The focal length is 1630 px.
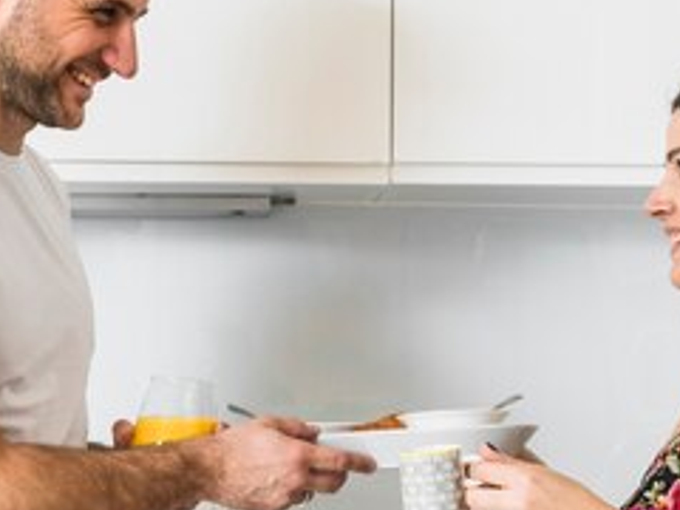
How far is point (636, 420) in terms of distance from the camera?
2.36 metres

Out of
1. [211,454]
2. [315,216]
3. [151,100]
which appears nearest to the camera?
[211,454]

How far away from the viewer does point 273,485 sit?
5.18 feet

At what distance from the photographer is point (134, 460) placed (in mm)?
1506

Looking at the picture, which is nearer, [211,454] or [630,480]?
[211,454]

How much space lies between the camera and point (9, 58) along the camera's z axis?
1.57 m

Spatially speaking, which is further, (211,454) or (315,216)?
(315,216)

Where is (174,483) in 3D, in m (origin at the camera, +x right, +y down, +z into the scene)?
(-0.16, 0.22, 1.53)

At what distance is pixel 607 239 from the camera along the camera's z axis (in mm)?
2376

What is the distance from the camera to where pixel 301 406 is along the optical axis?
2.34 m

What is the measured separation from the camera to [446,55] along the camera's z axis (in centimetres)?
204

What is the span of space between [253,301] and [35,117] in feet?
2.58

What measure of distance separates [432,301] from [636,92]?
0.48 meters

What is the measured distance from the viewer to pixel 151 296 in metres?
2.35

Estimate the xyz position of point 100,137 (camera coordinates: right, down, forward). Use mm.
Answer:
(-292, -142, 2008)

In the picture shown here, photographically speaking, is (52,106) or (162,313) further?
(162,313)

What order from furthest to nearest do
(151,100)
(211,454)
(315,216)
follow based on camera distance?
(315,216)
(151,100)
(211,454)

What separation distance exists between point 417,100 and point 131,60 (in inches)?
19.3

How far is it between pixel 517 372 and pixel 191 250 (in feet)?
1.65

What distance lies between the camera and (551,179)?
6.69 feet

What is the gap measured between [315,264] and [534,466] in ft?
3.01

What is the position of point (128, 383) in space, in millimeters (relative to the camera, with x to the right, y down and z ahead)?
(-303, 185, 2334)

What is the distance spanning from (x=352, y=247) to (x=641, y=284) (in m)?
0.42
